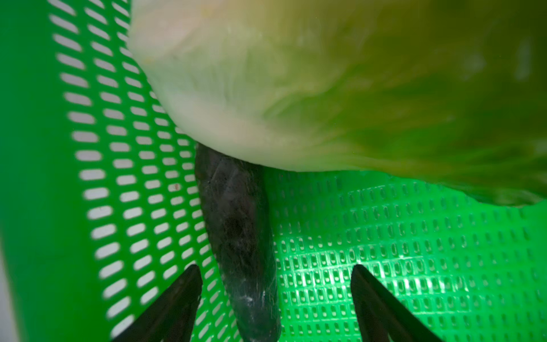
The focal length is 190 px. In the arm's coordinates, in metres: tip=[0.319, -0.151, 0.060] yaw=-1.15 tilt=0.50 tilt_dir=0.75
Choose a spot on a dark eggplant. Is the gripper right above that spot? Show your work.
Dark eggplant: pixel (239, 231)
Spot straight below the gripper: (284, 242)
Error right in the image ≈ -0.022 m
Error up in the image ≈ 0.017 m
Image right, in the arm's axes = (cos(yaw), sin(yaw)) = (cos(-1.15), sin(-1.15)) = (0.408, -0.913)
Image up, in the arm's axes = (-sin(yaw), cos(yaw)) = (0.913, 0.408)
Move = error right * image right + error up * image up = -0.022 * (0.408, -0.913) + 0.017 * (0.913, 0.408) = (0.007, 0.027) m
Target = tip + move = (0.319, -0.151) + (0.007, 0.027) = (0.326, -0.124) m
Length of the move = sqrt(0.007^2 + 0.027^2) = 0.028 m
Lined up (within 0.02 m)? 0.028 >= 0.02, so no
